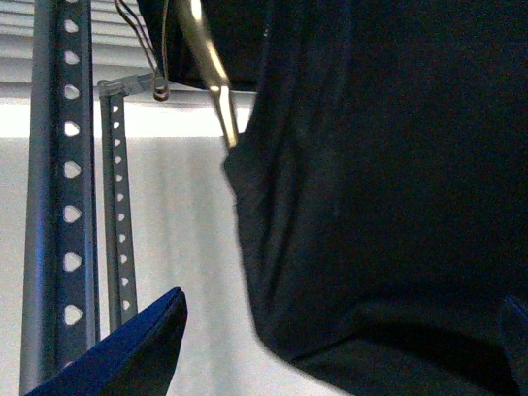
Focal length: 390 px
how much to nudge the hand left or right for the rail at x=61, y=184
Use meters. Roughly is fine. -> 0.25 meters left
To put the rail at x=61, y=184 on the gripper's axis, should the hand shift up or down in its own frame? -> Down
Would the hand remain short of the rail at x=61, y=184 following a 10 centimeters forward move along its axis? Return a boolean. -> True
